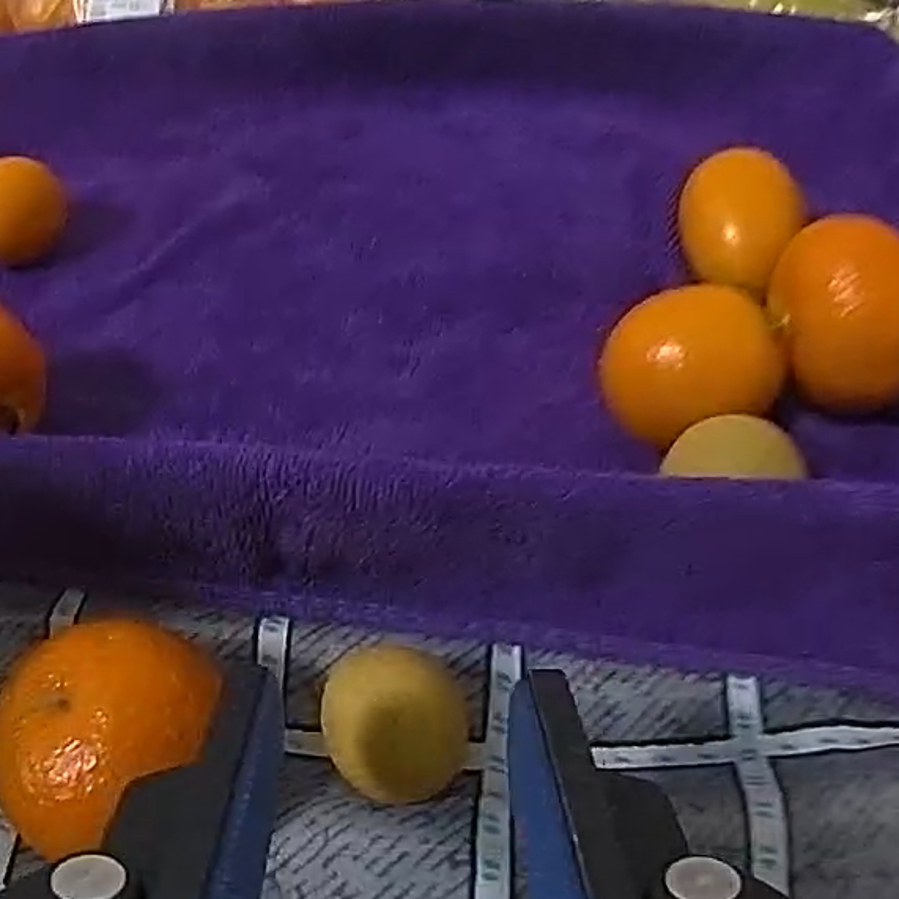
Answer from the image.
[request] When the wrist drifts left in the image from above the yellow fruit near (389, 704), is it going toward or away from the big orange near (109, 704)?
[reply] toward
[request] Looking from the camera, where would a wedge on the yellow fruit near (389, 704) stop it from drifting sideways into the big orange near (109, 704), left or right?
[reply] left
